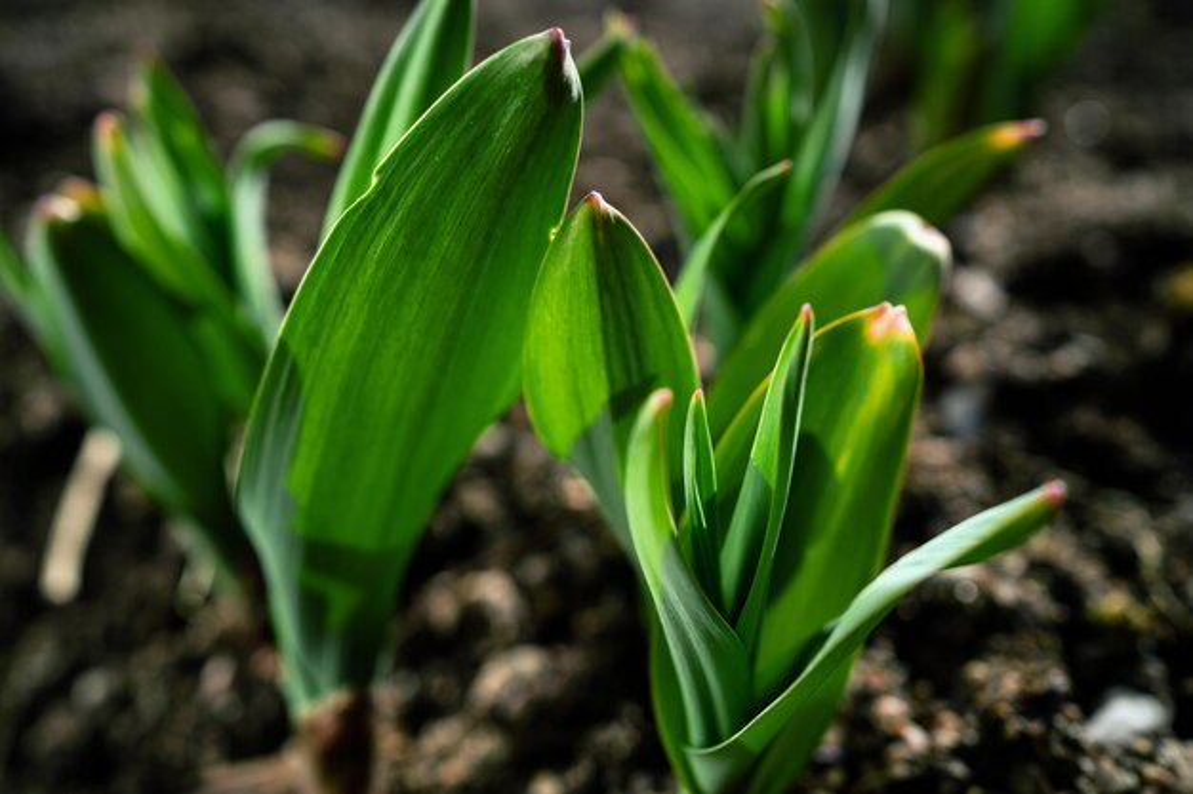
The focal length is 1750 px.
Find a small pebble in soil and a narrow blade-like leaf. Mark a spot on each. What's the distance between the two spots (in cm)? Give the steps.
Small pebble in soil: at (1127, 718), depth: about 31.9 cm
Narrow blade-like leaf: at (404, 357), depth: about 26.3 cm
Gap in the image plane: about 14.1 cm
Depth gap = 31.9 - 26.3 = 5.6 cm
Total distance = sqrt(gap in the image plane^2 + depth gap^2) = sqrt(14.1^2 + 5.6^2) = 15.2 cm
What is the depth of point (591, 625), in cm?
37.3
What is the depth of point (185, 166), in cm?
34.4
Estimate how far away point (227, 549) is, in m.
0.370
